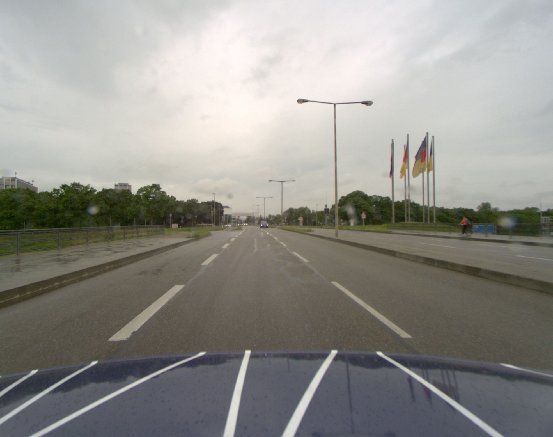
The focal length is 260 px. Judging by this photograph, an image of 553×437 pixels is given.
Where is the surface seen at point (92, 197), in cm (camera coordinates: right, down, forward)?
(-4313, -487, 5522)

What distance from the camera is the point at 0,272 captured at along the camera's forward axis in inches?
269

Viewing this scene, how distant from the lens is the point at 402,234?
32167mm

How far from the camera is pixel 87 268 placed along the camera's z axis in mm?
7963

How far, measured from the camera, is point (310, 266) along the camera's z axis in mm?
9051

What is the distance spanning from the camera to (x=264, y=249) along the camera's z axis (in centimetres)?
1508

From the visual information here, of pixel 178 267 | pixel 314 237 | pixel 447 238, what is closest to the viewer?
pixel 178 267

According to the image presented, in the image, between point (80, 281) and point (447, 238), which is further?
point (447, 238)

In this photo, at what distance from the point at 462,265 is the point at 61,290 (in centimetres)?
1107

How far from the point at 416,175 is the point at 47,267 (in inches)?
2714

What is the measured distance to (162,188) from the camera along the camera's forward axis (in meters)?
53.9

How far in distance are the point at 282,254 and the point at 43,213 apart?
63.4m

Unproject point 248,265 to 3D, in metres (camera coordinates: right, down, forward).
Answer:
(-1.13, 1.77, 9.55)

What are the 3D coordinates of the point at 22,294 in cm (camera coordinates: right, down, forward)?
(-572, 172, 510)

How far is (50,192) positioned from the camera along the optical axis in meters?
52.2

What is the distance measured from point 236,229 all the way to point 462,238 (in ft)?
116

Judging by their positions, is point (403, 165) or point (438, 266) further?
point (403, 165)

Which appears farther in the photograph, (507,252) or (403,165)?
(403,165)

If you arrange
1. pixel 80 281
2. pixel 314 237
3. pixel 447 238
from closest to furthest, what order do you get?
pixel 80 281
pixel 314 237
pixel 447 238

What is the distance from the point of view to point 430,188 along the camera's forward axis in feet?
184

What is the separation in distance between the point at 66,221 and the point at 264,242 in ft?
185

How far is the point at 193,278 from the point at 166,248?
8.01m

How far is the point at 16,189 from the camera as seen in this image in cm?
5502
